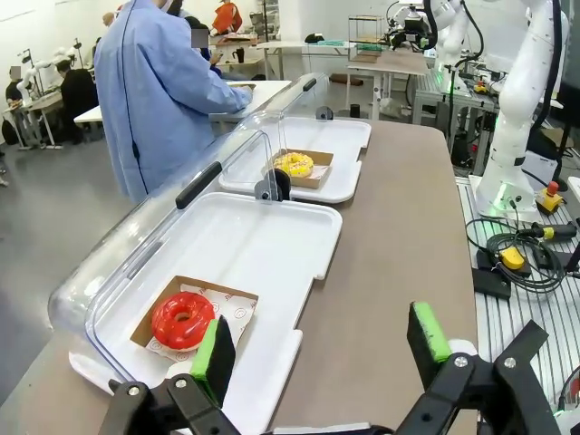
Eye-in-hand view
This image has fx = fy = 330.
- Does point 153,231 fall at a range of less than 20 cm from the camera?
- No
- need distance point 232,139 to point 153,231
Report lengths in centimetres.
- I'd say 24 cm.
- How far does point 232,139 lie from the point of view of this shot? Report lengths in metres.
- Roughly 0.51 m from the viewpoint.
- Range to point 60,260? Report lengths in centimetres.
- It's about 183 cm away.
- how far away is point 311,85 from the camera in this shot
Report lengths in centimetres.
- About 73 cm from the camera.
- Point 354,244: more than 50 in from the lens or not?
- No
